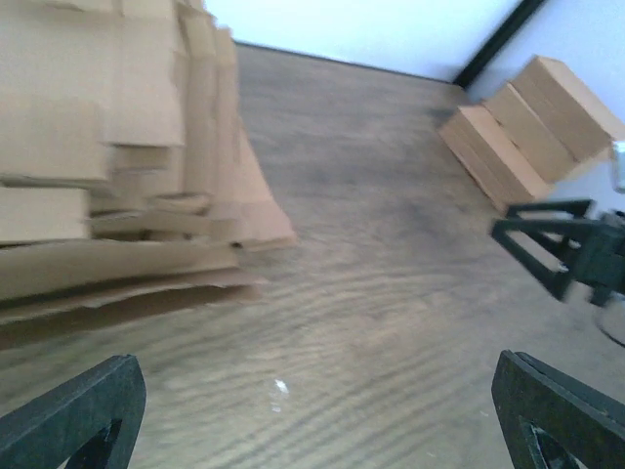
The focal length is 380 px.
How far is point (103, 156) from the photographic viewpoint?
0.749 ft

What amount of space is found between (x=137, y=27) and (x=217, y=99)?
9.2 cm

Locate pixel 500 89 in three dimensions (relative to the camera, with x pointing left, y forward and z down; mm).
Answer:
(-300, 618, -242)

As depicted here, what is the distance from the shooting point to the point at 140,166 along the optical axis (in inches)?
10.37

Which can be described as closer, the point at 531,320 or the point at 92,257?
the point at 92,257

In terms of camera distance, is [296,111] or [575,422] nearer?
[575,422]

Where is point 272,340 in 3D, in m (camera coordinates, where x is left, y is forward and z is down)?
(0.036, 0.315, 0.084)

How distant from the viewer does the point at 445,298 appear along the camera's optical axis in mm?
435

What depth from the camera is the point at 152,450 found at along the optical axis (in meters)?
0.239

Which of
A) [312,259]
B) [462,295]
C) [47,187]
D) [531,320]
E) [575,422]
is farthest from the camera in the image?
[531,320]

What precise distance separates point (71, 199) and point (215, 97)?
0.226 meters

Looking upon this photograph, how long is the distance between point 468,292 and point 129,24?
0.455 metres

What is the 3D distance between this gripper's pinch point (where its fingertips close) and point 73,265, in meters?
0.194

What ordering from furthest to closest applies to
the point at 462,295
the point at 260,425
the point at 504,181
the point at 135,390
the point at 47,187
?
the point at 504,181 > the point at 462,295 > the point at 260,425 > the point at 47,187 > the point at 135,390

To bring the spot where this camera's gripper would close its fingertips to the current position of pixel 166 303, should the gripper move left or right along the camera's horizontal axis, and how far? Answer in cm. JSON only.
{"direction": "left", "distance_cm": 9.8}

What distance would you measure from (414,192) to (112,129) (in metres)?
0.375

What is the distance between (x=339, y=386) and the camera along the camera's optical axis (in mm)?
319

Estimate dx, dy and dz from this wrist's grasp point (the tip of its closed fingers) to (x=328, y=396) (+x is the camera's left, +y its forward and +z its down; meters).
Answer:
(-0.009, 0.216, 0.094)

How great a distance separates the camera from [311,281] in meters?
0.365

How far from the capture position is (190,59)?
1.351 feet

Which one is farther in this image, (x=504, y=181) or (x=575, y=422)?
(x=504, y=181)

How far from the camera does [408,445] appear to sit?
12.54 inches

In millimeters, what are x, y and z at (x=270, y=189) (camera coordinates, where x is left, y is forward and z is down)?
(48, 407, -52)

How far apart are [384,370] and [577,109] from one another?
48.1 cm

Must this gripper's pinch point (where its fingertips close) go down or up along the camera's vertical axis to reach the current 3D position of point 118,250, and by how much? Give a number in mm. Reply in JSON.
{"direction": "up", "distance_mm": 27}

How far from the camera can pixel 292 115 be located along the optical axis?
49.2 cm

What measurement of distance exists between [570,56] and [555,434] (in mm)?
826
